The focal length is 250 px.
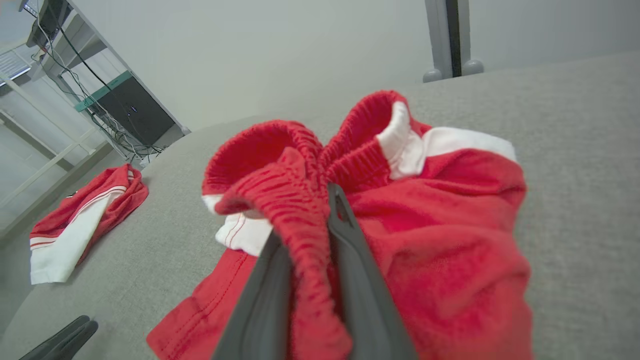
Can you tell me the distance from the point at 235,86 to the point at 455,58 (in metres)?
0.605

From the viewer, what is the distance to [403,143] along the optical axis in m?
0.115

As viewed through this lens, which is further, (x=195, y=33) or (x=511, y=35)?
(x=195, y=33)

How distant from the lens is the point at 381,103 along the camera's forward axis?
0.113 m

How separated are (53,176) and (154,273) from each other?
9.492ft

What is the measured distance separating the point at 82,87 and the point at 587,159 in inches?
86.25

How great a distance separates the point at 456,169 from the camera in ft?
0.371

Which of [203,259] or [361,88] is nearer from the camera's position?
[203,259]

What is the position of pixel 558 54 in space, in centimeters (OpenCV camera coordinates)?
(43.6, -22.3, 42.3)

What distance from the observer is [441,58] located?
0.503 m

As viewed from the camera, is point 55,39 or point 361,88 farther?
point 55,39

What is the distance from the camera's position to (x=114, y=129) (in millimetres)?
1696

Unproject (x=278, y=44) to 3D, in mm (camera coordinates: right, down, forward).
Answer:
(-100, -333, 611)

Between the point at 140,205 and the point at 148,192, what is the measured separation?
0.031m

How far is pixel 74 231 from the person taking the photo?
1.050 feet

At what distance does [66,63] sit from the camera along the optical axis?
4.146ft

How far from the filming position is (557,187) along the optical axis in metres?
0.134
